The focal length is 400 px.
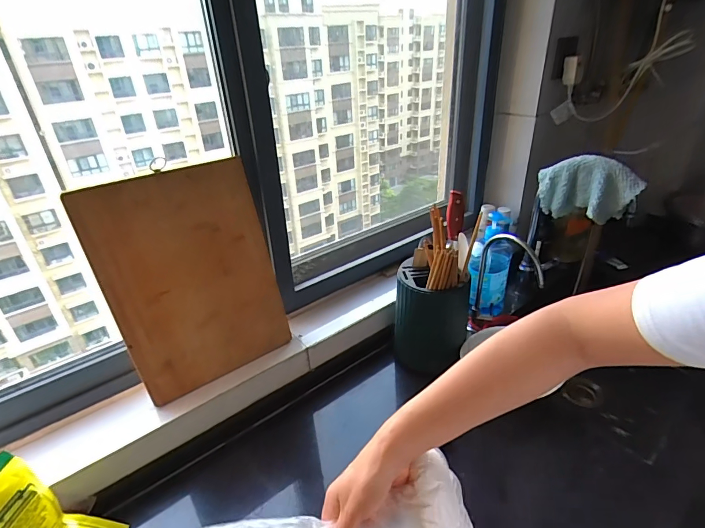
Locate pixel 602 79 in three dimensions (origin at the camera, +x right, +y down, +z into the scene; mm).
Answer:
(645, -477, 1042)

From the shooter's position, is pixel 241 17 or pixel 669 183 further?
pixel 669 183

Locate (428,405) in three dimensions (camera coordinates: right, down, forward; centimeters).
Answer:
(7.4, 13.9, 39.5)

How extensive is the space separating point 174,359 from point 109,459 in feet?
0.57

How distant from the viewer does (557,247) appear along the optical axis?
46.24 inches

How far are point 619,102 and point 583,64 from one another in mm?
163

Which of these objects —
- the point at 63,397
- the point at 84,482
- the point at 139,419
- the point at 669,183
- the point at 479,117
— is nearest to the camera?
the point at 84,482

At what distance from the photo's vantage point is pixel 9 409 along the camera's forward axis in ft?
2.13

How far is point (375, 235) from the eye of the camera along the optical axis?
3.493 feet

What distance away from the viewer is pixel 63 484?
1.964 ft

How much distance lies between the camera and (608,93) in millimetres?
1049

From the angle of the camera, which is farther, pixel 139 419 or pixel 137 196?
pixel 139 419

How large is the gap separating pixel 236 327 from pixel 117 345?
203mm

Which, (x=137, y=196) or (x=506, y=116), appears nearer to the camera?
(x=137, y=196)

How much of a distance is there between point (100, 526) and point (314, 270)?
1.878ft

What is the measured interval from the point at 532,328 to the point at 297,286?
1.948 ft

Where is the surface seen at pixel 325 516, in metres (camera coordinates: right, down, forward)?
(-0.028, 0.267, 0.424)

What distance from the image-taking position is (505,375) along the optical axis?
0.39 m

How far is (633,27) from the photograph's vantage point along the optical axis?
1028 mm

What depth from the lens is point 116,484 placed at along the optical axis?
0.65 m

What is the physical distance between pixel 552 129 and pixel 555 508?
0.84 meters

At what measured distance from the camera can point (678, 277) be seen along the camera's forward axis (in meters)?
0.31

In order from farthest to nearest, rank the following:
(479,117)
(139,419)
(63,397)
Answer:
(479,117), (139,419), (63,397)
